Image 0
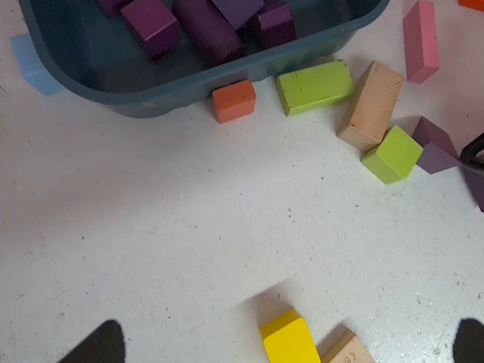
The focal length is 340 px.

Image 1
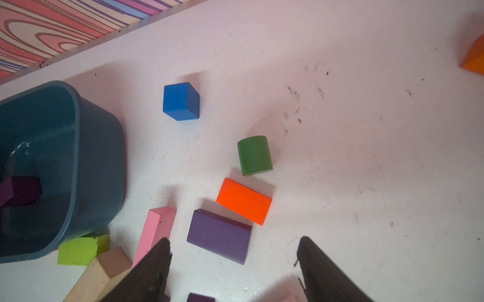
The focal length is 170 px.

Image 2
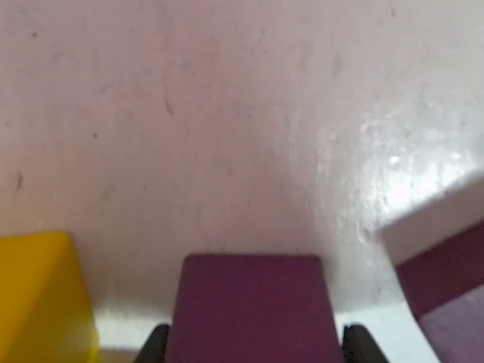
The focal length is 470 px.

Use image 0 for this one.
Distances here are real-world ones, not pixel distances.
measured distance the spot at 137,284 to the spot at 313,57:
199mm
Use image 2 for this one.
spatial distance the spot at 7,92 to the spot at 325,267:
71mm
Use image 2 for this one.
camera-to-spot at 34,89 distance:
86mm
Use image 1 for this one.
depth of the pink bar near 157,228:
170mm
